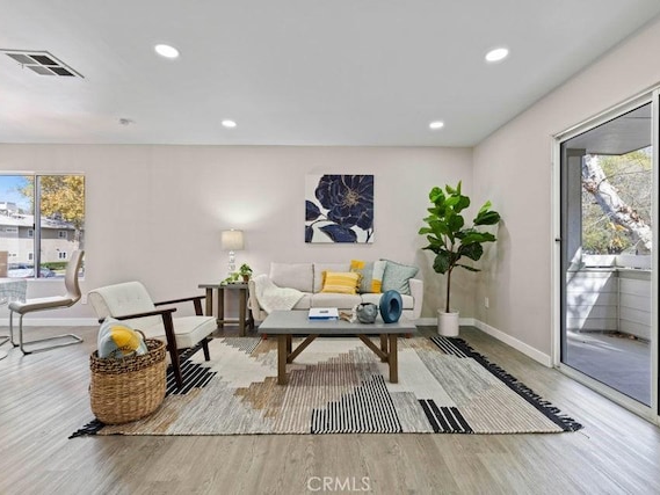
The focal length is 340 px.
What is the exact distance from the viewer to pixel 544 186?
3182 mm

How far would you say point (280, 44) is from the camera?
2.45 meters

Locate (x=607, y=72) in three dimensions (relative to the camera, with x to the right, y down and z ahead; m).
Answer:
(2.06, -1.30, 2.44)

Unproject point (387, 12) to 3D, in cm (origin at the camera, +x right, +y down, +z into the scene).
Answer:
(36, -146, 208)

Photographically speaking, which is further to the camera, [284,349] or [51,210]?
[51,210]

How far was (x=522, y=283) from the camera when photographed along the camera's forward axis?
354 centimetres

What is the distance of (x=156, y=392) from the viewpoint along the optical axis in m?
2.28

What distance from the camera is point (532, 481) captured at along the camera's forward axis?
1574 millimetres

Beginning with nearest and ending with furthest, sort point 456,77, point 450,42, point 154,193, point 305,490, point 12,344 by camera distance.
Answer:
point 305,490 → point 450,42 → point 456,77 → point 12,344 → point 154,193

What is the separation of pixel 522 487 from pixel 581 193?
2498 mm

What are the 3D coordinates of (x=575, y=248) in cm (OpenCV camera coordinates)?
(223, 1, 297)

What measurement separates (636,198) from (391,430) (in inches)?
97.4

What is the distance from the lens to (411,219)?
487cm

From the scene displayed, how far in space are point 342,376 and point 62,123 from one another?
4331 millimetres

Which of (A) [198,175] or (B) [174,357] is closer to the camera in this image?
(B) [174,357]

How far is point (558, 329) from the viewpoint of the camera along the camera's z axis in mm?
3028

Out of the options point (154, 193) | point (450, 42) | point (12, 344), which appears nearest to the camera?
point (450, 42)

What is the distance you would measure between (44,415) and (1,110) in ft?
11.0

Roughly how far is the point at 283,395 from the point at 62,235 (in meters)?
4.47

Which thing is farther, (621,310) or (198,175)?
(198,175)

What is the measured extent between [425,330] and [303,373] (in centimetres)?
212

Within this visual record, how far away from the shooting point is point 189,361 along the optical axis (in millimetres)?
3308

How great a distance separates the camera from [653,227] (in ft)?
6.87
